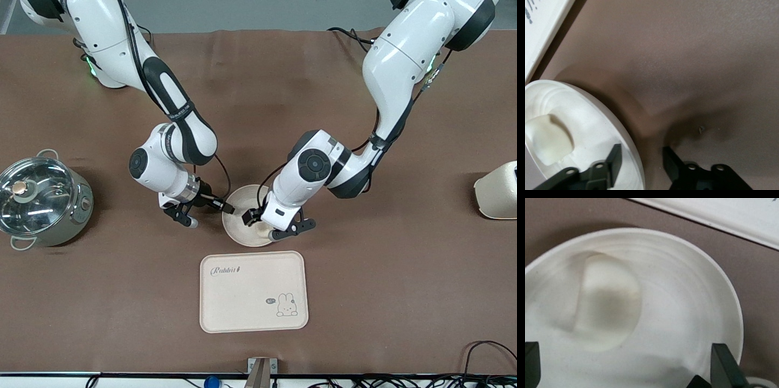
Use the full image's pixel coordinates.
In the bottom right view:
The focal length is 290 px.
Input: How far does the camera sit from the bun at [605, 301] (cm)?
Output: That's 21 cm.
Input: Calculate the gripper-frame translation, excluding approach, that aligns the gripper with the bun at [605, 301]. Report lengths in cm.
Output: Slide 2 cm left and 2 cm up.
